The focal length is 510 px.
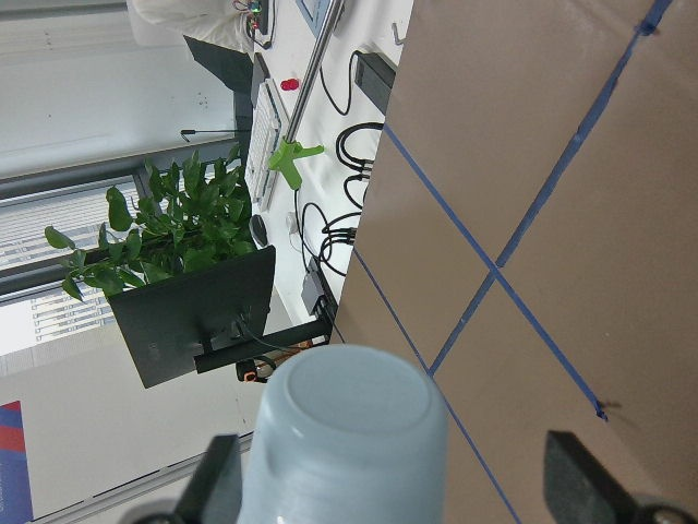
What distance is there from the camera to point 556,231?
1.393 feet

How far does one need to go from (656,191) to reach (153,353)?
1016 mm

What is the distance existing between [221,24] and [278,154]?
739 mm

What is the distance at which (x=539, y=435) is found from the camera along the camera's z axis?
1.698 feet

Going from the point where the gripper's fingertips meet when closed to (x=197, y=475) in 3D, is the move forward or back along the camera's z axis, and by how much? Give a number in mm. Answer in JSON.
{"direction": "back", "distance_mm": 38}

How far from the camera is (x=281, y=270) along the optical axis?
59.76 inches

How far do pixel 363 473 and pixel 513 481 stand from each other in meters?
0.52

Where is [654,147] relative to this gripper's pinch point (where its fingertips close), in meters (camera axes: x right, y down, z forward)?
(0.187, -0.132, 0.171)

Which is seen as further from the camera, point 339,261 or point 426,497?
point 339,261

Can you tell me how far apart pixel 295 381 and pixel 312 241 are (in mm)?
1054

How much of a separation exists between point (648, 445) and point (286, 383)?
0.37 metres

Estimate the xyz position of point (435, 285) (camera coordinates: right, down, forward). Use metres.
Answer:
(0.103, 0.029, 0.622)

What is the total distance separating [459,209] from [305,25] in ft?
1.90

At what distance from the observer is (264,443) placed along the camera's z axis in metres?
0.15

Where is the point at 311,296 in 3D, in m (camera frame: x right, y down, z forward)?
(-0.098, 0.084, 1.238)

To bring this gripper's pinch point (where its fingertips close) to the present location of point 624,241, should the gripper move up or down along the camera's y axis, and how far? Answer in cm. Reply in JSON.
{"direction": "up", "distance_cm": 7.2}

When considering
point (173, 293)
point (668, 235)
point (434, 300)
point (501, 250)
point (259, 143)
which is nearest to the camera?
point (668, 235)

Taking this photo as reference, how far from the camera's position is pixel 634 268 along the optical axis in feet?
1.21

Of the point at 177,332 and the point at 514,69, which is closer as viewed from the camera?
the point at 514,69

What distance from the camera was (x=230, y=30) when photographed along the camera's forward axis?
4.812 ft

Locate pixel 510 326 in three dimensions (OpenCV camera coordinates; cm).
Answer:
(16.1, 6.5, 51.3)

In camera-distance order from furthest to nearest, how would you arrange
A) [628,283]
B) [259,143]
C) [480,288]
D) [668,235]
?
[259,143] → [480,288] → [628,283] → [668,235]

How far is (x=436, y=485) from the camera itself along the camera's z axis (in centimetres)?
15.1

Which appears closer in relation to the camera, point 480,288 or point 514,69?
point 514,69

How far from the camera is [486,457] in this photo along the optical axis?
0.62m

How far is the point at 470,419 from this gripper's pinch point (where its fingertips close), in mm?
511

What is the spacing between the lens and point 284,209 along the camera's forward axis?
1344 millimetres
